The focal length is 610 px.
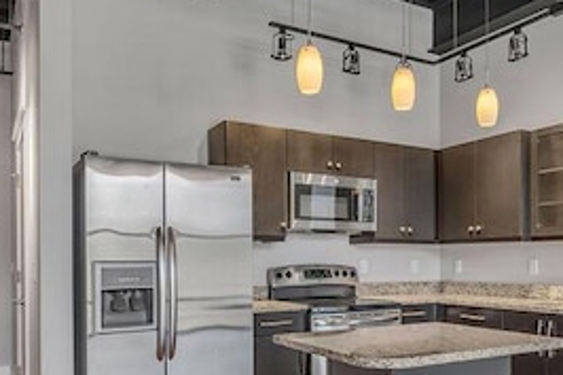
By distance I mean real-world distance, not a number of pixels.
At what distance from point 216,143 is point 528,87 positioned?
2.51 m

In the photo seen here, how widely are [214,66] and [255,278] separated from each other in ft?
5.39

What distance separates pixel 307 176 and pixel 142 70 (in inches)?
54.8

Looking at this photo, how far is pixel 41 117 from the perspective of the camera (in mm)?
3417

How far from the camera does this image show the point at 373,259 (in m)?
5.23

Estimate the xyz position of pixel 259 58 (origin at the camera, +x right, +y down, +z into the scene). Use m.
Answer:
(-0.15, -1.00, 5.00)

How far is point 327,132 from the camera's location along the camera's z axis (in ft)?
17.1

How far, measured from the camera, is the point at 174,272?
352cm

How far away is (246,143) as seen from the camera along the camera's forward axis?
4.45 metres

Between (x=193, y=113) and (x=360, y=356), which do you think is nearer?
(x=360, y=356)

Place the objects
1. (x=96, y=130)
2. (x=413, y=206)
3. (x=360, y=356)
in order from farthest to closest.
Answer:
(x=413, y=206), (x=96, y=130), (x=360, y=356)

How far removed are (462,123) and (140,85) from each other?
110 inches

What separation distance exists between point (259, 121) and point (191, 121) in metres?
0.57

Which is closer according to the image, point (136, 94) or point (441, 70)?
point (136, 94)

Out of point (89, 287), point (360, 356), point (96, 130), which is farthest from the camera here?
point (96, 130)

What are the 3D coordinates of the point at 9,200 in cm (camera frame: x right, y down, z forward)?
(-287, 17, 675)

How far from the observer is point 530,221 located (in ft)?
14.7

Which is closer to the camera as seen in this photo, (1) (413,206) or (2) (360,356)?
(2) (360,356)

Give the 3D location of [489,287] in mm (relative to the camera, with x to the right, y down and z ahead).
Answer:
(1782, 853, 4977)

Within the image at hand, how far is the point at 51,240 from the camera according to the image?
3.41m

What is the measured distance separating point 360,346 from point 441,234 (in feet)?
10.4

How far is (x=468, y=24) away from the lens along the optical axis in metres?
5.32

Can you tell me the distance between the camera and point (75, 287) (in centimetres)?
347
